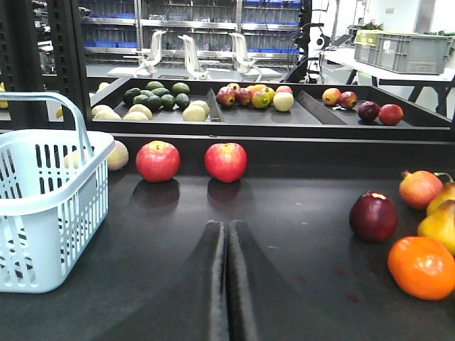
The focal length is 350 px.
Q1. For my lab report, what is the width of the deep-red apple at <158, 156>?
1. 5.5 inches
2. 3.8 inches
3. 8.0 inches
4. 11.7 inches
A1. 2.

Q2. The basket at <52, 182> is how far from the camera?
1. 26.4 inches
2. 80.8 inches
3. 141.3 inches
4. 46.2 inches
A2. 1.

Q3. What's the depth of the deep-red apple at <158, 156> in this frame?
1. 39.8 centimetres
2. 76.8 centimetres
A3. 2.

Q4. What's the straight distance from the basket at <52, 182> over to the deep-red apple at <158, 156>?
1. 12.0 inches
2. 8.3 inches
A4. 2.

